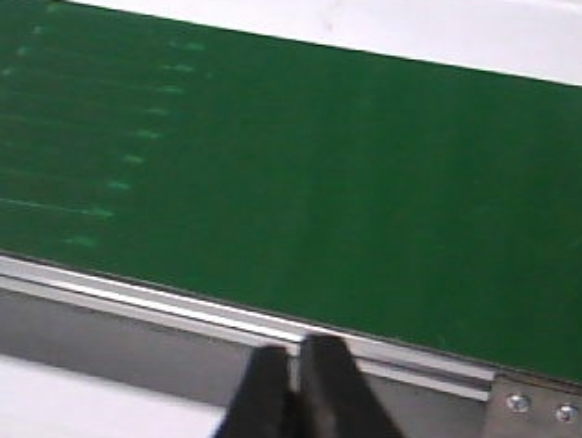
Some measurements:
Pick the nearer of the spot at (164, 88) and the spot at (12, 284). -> the spot at (12, 284)
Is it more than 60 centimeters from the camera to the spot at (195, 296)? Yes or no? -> no
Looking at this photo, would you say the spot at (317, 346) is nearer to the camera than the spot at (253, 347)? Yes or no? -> yes
